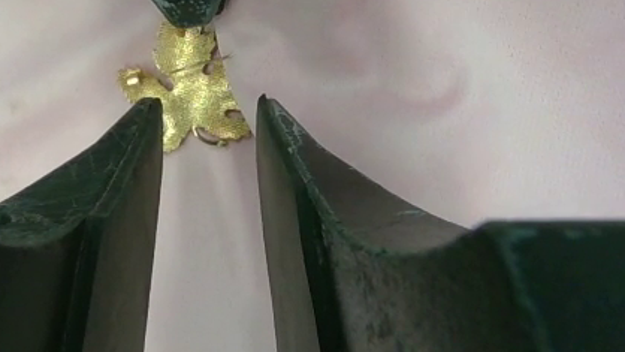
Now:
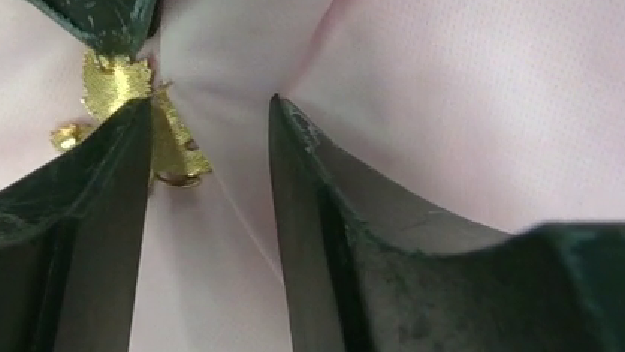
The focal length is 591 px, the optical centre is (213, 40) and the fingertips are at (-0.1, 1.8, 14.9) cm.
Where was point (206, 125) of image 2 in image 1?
[249, 94]
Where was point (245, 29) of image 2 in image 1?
[289, 10]
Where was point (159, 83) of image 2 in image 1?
[218, 54]
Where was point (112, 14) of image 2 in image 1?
out of view
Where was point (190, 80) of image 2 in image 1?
[242, 53]
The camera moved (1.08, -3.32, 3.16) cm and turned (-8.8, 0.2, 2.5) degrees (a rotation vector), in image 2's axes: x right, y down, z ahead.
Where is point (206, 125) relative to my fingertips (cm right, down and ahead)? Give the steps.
In image 1: (249, 94)
Lens distortion: small
Without the rotation = (249, 94) rotated by (8.8, -0.2, -2.5) degrees = (247, 1)
Disparity in y = 1 − 125 = -124 px
Pixels from centre = 1 − 40 = -39 px
Depth = (focal length × move down − pixels from centre × move ahead) ÷ disparity = (591 × (-3.32) − (-39) × 3.16) ÷ (-124) = (-1962.12 − (-123.24)) ÷ (-124) = -1838.88 ÷ (-124) = 14.8 cm
Right of the camera = (x − centre x) × depth ÷ focal length = (206 − 213) × 14.8 ÷ 591 = -0.2 cm
Down from the camera = (y − centre y) × depth ÷ focal length = (125 − 40) × 14.8 ÷ 591 = 2.1 cm
Offset = (right, down, depth) − fingertips = (-0.2, 2.1, 14.8) − (-0.1, 1.8, 14.9) = (-0.1, 0.3, -0.1) cm
Is that point where the fingertips would close? yes
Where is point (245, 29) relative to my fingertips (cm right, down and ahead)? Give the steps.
In image 1: (289, 10)
Lens distortion: small
Without the rotation = (289, 10) rotated by (8.8, -0.2, -2.5) degrees = (285, -86)
Disparity in y = -86 − 29 = -115 px
Pixels from centre = -86 − 40 = -126 px
Depth = (focal length × move down − pixels from centre × move ahead) ÷ disparity = (591 × (-3.32) − (-126) × 3.16) ÷ (-115) = (-1962.12 − (-398.16)) ÷ (-115) = -1563.96 ÷ (-115) = 13.6 cm
Right of the camera = (x − centre x) × depth ÷ focal length = (245 − 213) × 13.6 ÷ 591 = 0.7 cm
Down from the camera = (y − centre y) × depth ÷ focal length = (29 − 40) × 13.6 ÷ 591 = -0.3 cm
Offset = (right, down, depth) − fingertips = (0.7, -0.3, 13.6) − (-0.1, 1.8, 14.9) = (0.8, -2.1, -1.3) cm
Is that point where the fingertips would close? no
